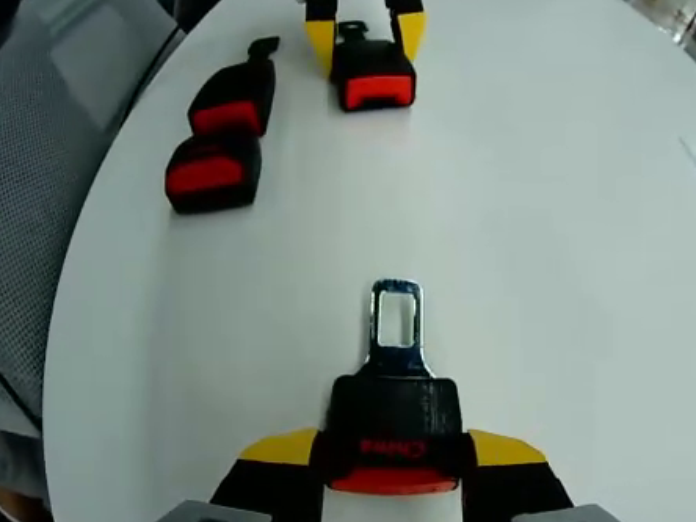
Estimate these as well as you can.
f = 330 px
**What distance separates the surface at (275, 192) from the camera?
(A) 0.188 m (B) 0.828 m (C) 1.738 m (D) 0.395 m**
(A) 0.188 m

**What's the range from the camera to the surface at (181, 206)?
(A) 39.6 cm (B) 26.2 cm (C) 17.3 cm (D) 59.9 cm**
(C) 17.3 cm

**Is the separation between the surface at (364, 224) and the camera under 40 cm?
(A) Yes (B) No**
(A) Yes

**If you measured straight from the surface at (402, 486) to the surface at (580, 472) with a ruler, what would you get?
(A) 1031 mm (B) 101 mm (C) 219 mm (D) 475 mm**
(B) 101 mm

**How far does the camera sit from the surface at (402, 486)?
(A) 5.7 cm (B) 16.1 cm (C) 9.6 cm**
(C) 9.6 cm

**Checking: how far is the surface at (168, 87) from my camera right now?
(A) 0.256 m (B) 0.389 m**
(A) 0.256 m

